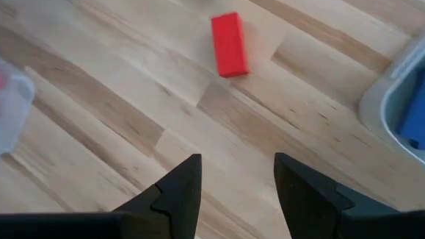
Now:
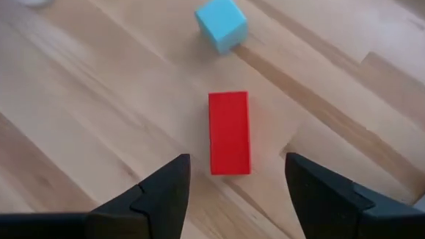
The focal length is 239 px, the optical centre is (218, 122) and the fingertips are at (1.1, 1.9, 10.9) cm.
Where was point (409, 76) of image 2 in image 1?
out of view
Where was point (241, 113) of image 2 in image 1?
[235, 28]
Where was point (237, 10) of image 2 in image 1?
out of view
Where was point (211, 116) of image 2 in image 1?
[214, 35]
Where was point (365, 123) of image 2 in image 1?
[334, 24]
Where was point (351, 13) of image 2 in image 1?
out of view
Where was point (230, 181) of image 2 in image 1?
[235, 84]
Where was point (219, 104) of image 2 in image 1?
[218, 25]
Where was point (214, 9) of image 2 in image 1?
out of view
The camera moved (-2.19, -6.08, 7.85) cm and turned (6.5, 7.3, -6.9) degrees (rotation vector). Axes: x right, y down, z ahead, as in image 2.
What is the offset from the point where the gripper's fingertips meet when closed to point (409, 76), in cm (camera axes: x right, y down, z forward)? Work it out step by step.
In image 1: out of view, so can't triangulate
Depth by eye: about 19.4 cm
Right of the camera: about 15.8 cm
Down from the camera: about -3.7 cm
From the fingertips = (right, down, depth) - fingertips = (15.8, -3.7, 19.4) - (1.1, 1.9, 10.9) = (14.7, -5.6, 8.5) cm
Between the fingers? no
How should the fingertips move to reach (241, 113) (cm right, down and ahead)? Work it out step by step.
In image 1: (235, 28)
Lens distortion: small
Without the rotation = (235, 28) rotated by (-6.5, -7.3, 6.9) degrees = (214, 59)
Shift in y = 59 - 113 = -54 px
Pixels from centre = 59 - 122 = -63 px
Depth = (focal length * move down - pixels from centre * move ahead) / shift = (239 * (-6.08) - (-63) * 7.85) / (-54) = (-1453.12 - (-494.55)) / (-54) = -958.57 / (-54) = 17.8 cm
Right of the camera = (x - centre x) * depth / focal length = (241 - 218) * 17.8 / 239 = 1.7 cm
Down from the camera = (y - centre y) * depth / focal length = (113 - 122) * 17.8 / 239 = -0.7 cm
From the fingertips = (right, down, depth) - fingertips = (1.7, -0.7, 17.8) - (1.1, 1.9, 10.9) = (0.6, -2.6, 6.9) cm
Between the fingers? no
